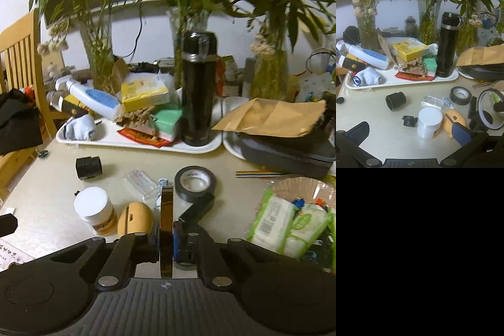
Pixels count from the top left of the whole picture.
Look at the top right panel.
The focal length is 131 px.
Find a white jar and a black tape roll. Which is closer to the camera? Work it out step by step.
White jar: at (429, 123), depth: about 25.7 cm
Black tape roll: at (461, 95), depth: about 40.5 cm
Compare the depths: 25.7 < 40.5
Closer to the camera: white jar
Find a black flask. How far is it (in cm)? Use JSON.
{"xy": [447, 45], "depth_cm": 40.1}
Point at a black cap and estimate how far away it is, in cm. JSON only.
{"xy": [395, 101], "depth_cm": 34.2}
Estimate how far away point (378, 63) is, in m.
0.475
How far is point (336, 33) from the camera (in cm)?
88.7
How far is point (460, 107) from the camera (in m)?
0.372
